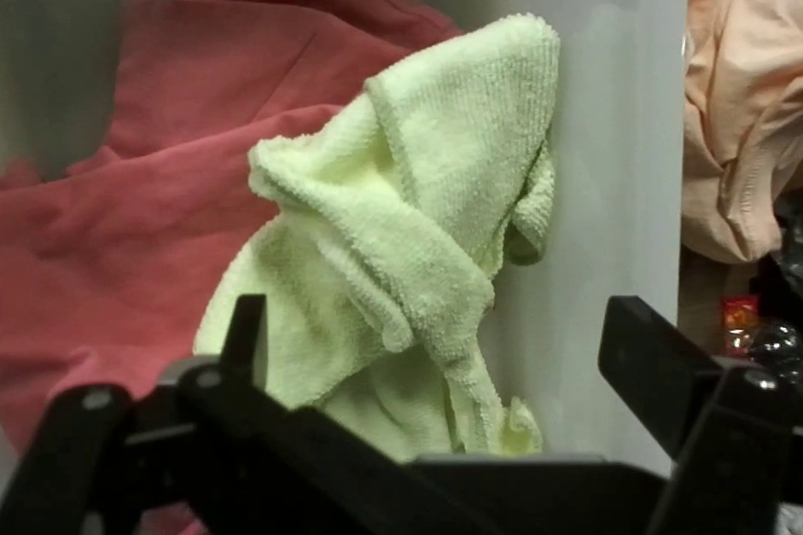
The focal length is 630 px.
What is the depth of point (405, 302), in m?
0.21
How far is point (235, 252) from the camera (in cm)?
27.9
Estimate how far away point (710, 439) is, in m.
0.09
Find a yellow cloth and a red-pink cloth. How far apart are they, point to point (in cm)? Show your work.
Yellow cloth: pixel (427, 211), depth: about 21.3 cm
Red-pink cloth: pixel (112, 262), depth: about 26.1 cm
Difference in the image plane: about 12.5 cm
Depth difference = 26.1 - 21.3 = 4.8 cm
Total distance = sqrt(difference in the image plane^2 + depth difference^2) = sqrt(12.5^2 + 4.8^2) = 13.4 cm
